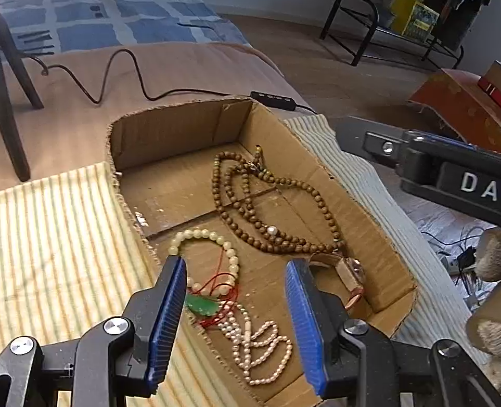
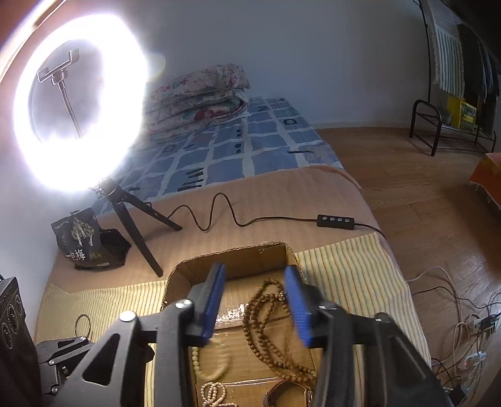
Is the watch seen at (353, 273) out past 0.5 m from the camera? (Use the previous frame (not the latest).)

Nope

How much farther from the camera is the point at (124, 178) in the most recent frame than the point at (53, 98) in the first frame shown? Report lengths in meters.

0.419 m

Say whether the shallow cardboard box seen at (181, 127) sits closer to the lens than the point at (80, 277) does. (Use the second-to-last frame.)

Nope

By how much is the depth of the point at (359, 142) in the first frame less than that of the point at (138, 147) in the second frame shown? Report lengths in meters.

0.810 m

